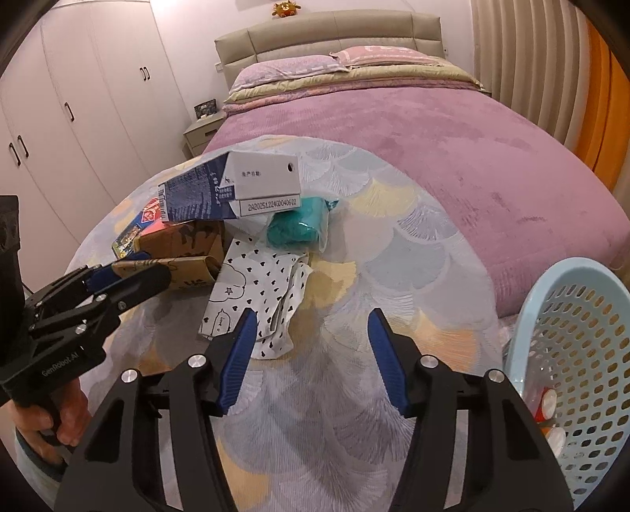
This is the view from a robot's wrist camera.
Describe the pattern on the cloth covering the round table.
It has overlapping fan-like shapes with fine lines, in grey, white and yellow.

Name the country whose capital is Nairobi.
Kenya

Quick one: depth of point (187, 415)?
about 5 cm

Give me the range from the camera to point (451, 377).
about 7 cm

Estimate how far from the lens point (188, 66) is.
about 144 cm

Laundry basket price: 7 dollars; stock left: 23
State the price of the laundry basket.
The laundry basket costs 7 dollars.

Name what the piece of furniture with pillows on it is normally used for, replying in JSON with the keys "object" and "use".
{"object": "bed", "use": "sleeping or resting"}

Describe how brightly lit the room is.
The room is evenly and fairly brightly lit.

